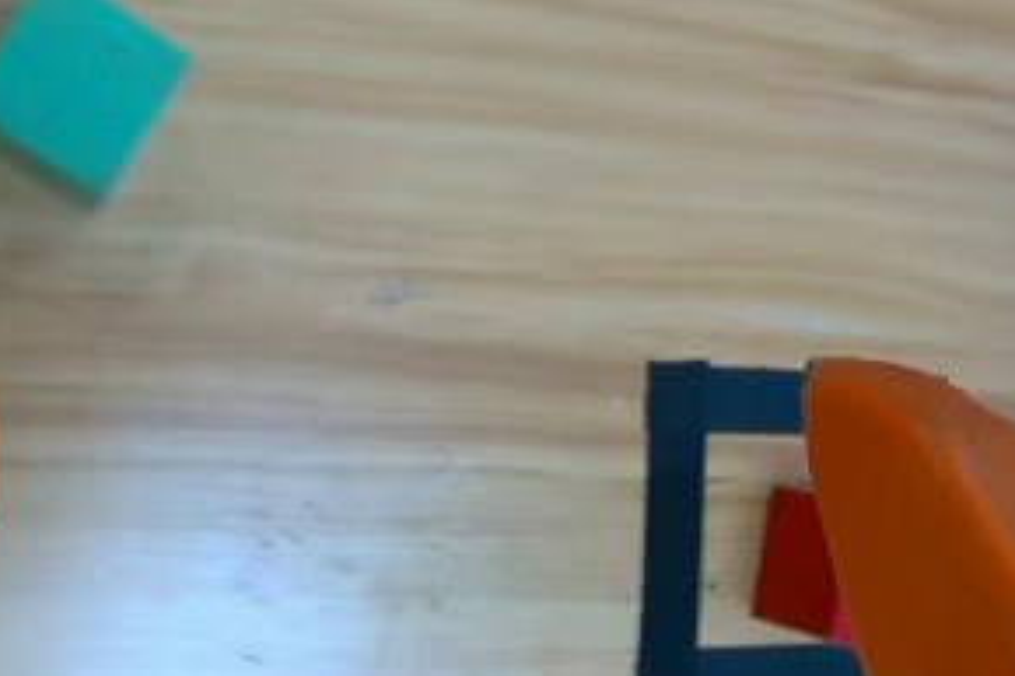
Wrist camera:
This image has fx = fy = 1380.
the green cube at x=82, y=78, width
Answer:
~4.0 centimetres
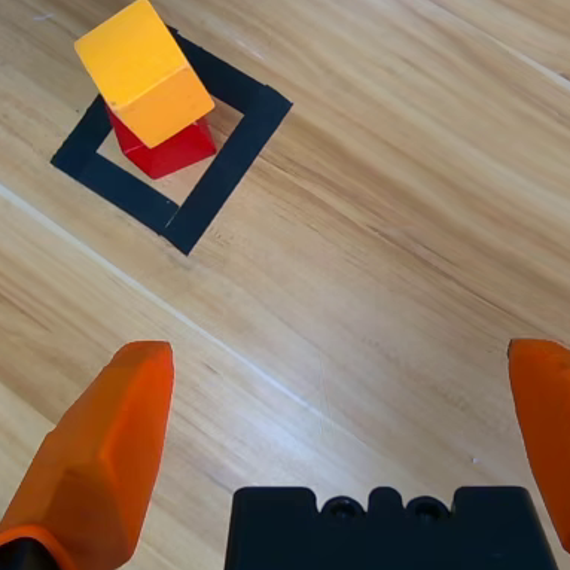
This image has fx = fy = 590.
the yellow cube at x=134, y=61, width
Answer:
~3.8 centimetres
